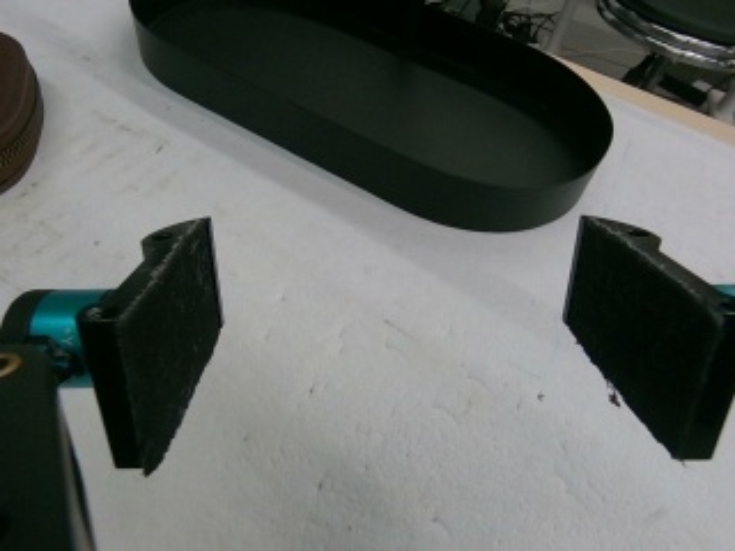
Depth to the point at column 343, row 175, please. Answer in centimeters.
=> 25.3 centimeters
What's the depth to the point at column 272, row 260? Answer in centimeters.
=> 21.4 centimeters
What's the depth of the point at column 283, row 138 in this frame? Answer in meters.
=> 0.258 meters
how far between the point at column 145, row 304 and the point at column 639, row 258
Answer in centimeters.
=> 8.4 centimeters
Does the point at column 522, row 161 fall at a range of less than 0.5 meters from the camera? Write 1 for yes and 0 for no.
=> 1
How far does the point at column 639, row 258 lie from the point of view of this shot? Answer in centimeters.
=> 9.0 centimeters
